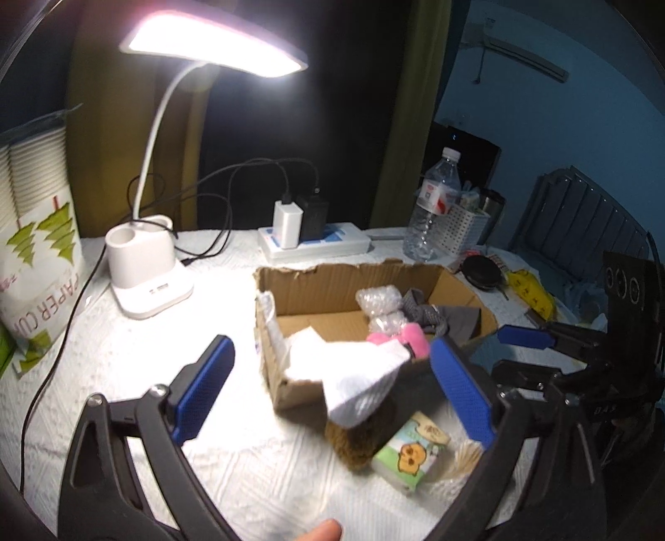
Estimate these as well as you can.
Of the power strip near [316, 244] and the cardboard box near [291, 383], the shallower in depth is the cardboard box.
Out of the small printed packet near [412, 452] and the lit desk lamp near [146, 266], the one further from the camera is the lit desk lamp.
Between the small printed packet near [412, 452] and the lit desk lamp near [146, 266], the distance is 33.0cm.
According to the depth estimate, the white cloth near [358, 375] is 16.2cm from the camera.
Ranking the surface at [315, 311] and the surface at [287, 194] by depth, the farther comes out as the surface at [287, 194].
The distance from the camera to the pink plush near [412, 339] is 25.0cm.
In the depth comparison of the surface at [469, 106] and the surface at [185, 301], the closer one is the surface at [185, 301].
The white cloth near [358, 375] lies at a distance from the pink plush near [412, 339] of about 11.0cm.
